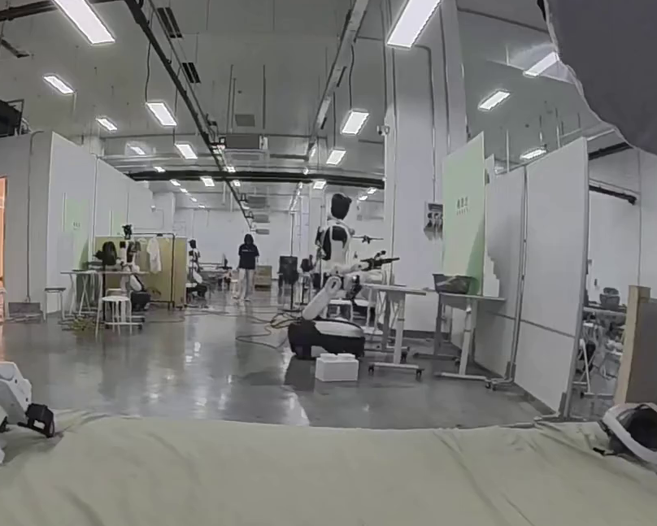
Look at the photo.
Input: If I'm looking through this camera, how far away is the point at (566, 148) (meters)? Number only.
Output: 2.9
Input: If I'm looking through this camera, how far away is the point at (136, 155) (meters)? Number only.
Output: 7.4
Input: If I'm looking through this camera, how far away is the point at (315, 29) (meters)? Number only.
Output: 6.6
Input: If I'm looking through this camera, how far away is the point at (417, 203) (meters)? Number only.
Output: 6.3
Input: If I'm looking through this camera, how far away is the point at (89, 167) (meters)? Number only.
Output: 7.0
